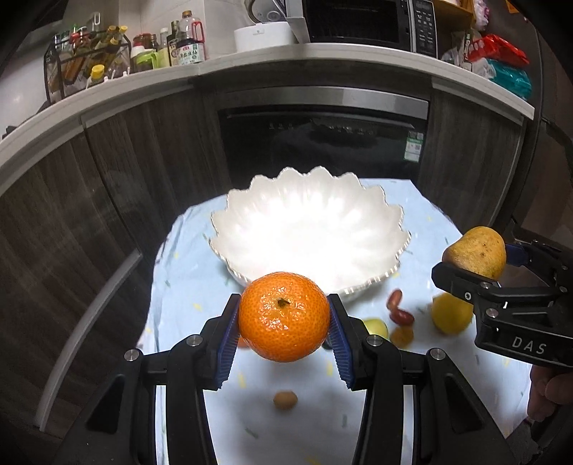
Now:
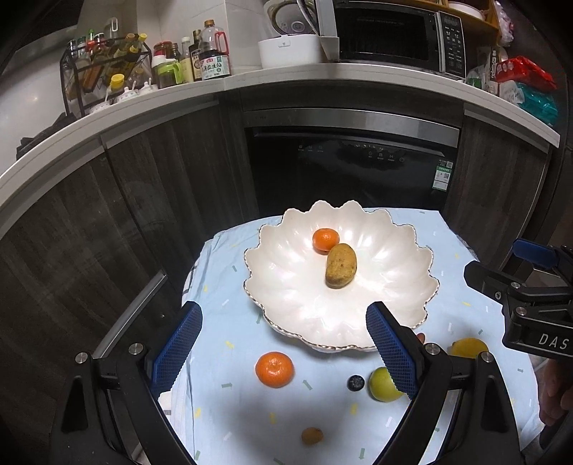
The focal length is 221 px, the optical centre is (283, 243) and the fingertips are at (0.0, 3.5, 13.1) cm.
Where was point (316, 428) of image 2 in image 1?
[289, 391]
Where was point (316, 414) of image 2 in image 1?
[288, 374]
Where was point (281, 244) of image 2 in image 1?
[249, 207]
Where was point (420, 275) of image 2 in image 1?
[391, 231]
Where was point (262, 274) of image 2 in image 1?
[230, 235]
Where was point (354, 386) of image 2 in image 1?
[327, 344]
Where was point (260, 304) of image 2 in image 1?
[227, 263]
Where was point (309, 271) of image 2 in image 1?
[277, 232]
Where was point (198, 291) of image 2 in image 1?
[168, 258]
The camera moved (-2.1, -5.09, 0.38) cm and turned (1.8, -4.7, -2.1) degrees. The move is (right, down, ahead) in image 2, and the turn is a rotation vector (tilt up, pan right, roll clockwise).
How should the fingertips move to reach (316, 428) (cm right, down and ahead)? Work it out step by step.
Same point in image 1: (289, 391)
Lens distortion: too large to triangulate
Depth: about 17.7 cm
Right of the camera: about 3.6 cm
Down from the camera: about 20.4 cm
Offset = (right, down, depth) - fingertips = (3.6, 20.4, 17.7) - (0.0, 3.5, 13.1) = (3.6, 16.9, 4.6) cm
Between the fingers? no
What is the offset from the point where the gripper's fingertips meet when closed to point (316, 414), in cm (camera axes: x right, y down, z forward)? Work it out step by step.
Same point in image 1: (288, 374)
Lens distortion: too large to triangulate
Depth: about 20.0 cm
Right of the camera: about 3.8 cm
Down from the camera: about 20.0 cm
Offset = (right, down, depth) - fingertips = (3.8, 20.0, 20.0) - (0.0, 3.5, 13.1) = (3.8, 16.5, 6.9) cm
Between the fingers? no
